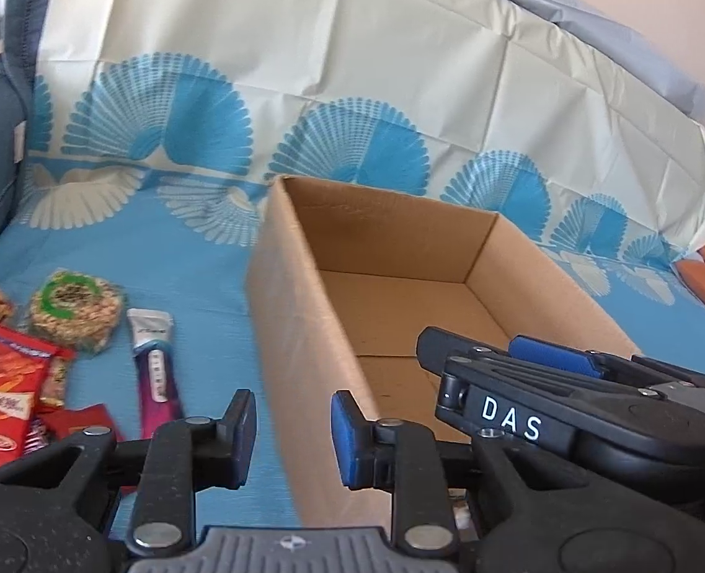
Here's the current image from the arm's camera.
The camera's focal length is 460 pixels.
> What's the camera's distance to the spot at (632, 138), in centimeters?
89.0 cm
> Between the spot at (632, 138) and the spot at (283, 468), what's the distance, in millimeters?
1029 mm
